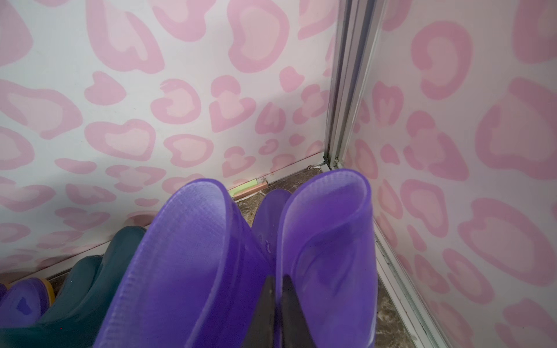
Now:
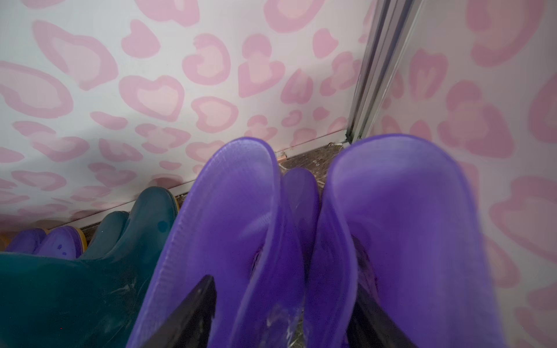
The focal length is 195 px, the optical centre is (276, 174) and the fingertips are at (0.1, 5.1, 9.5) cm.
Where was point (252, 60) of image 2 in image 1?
[222, 98]
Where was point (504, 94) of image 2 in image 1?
[453, 123]
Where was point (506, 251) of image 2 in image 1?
[478, 268]
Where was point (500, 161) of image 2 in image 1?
[460, 183]
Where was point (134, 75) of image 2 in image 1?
[100, 121]
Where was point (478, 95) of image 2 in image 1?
[432, 123]
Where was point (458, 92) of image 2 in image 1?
[415, 121]
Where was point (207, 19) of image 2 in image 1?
[173, 66]
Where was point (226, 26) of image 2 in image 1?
[192, 71]
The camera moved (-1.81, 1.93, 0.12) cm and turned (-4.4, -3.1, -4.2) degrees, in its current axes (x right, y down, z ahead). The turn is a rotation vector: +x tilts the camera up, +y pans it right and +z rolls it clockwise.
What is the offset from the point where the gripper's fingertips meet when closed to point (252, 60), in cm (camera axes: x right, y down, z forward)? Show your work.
In image 1: (222, 98)
Lens distortion: small, but non-square pixels can throw off triangulation
Depth by eye ≈ 24.4 cm
Right of the camera ≈ -2.9 cm
Down from the camera ≈ -13.4 cm
Offset = (right, down, depth) - fingertips = (-2.9, -13.4, 24.4) - (0.1, 5.1, 9.5) = (-3.0, -18.5, 14.9) cm
Would the fingertips close on that exact spot? no
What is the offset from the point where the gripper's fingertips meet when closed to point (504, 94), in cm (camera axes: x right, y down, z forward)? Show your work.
In image 1: (453, 123)
Lens distortion: small
Corrected for the turn = (453, 123) rotated by (4.4, 3.1, 4.2) degrees = (482, 118)
Shift in y = 118 - 94 = 24 px
Pixels from centre = 118 - 174 = -56 px
Depth = (focal length × move down - pixels from centre × move ahead) / shift = (195 × 1.93 - (-56) × 0.12) / 24 = (376.35 - (-6.72)) / 24 = 383.07 / 24 = 16.0 cm
Right of the camera ≈ 18.8 cm
Down from the camera ≈ -6.2 cm
Offset = (right, down, depth) - fingertips = (18.8, -6.2, 16.0) - (0.1, 5.1, 9.5) = (18.7, -11.3, 6.5) cm
Would the fingertips close on that exact spot? no
